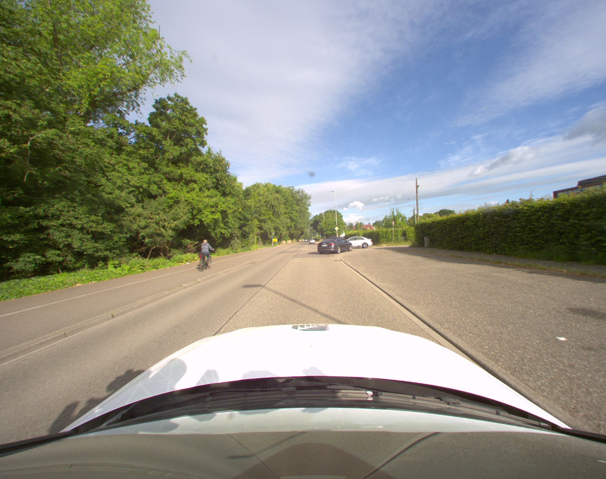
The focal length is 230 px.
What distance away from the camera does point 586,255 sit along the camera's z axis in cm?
720

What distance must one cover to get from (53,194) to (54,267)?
3.37 meters

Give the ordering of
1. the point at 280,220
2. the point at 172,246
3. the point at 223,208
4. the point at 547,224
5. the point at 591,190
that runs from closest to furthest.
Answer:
the point at 591,190, the point at 547,224, the point at 172,246, the point at 223,208, the point at 280,220

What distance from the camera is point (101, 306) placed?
20.0 feet

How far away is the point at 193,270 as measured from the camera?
1313 centimetres

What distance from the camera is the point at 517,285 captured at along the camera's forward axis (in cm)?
564

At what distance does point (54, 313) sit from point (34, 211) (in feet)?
24.6

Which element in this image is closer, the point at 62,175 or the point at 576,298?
the point at 576,298

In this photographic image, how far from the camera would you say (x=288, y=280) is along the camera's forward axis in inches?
330

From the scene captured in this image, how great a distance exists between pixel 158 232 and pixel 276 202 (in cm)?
3694

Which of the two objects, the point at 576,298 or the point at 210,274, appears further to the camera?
the point at 210,274

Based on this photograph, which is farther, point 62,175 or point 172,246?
point 172,246

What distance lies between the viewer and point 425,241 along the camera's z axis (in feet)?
58.5

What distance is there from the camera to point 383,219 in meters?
40.2

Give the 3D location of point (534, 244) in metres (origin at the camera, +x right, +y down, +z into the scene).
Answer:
(9.06, 0.24, 9.05)

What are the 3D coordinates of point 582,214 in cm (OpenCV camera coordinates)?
(907, -76, 747)

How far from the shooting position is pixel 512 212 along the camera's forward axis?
32.4 ft

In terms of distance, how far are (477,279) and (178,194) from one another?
18.1 m

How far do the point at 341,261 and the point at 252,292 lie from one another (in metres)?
8.74

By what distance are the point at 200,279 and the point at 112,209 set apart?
7.10 m

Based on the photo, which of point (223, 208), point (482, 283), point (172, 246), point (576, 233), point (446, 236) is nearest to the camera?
point (482, 283)

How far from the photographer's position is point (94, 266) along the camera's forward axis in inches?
469

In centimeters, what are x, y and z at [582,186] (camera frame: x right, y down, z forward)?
(892, -163, 734)
